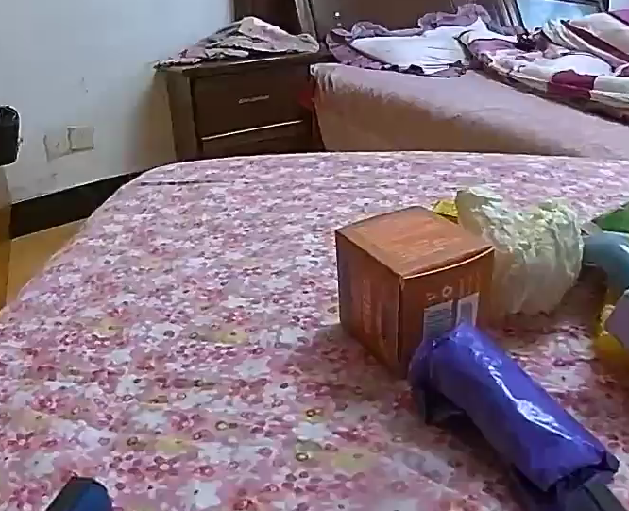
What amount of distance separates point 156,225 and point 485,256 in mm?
232

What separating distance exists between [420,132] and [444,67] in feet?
1.770

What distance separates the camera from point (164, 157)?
210.0cm

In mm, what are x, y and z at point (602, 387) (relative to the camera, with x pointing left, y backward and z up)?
(-109, -196, -48)

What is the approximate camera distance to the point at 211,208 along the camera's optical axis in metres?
0.391

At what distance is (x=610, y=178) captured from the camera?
421 mm

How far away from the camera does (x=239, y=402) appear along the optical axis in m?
0.205

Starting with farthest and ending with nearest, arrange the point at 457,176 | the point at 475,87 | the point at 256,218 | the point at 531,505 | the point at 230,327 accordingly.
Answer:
1. the point at 475,87
2. the point at 457,176
3. the point at 256,218
4. the point at 230,327
5. the point at 531,505

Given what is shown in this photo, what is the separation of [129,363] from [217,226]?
0.145 m

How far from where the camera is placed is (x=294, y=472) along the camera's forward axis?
170 millimetres

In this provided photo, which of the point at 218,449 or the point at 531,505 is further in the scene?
the point at 218,449

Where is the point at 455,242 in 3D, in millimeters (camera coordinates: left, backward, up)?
(-53, -213, 5)

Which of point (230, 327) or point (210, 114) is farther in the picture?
point (210, 114)

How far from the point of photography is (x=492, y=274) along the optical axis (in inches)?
8.58

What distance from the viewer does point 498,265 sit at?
220 mm

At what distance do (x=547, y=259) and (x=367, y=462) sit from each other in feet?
0.365

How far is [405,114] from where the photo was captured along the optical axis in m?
1.441

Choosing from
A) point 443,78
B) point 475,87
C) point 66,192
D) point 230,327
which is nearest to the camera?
point 230,327

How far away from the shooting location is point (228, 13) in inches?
79.42

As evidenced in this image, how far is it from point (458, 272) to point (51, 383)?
16.7cm

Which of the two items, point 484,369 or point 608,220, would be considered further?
point 608,220

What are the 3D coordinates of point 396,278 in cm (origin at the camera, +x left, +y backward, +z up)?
(-2.8, -19.5, -0.7)

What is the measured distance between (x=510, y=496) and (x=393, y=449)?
4.1 centimetres
